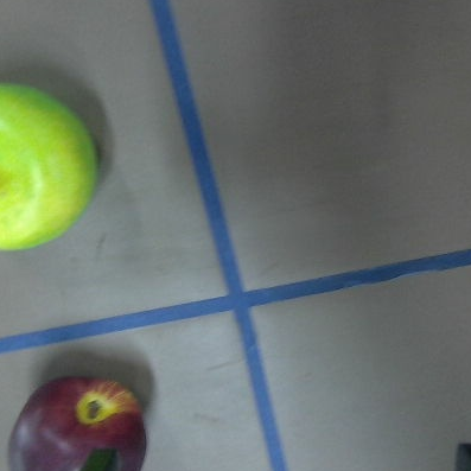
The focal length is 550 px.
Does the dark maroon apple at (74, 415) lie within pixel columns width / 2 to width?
No
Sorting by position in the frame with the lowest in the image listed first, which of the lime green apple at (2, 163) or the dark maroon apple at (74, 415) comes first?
The dark maroon apple
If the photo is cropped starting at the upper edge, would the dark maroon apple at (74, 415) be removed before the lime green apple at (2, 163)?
No
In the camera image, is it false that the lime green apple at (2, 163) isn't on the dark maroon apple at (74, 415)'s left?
Yes
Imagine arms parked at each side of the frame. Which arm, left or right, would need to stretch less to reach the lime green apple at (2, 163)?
Left
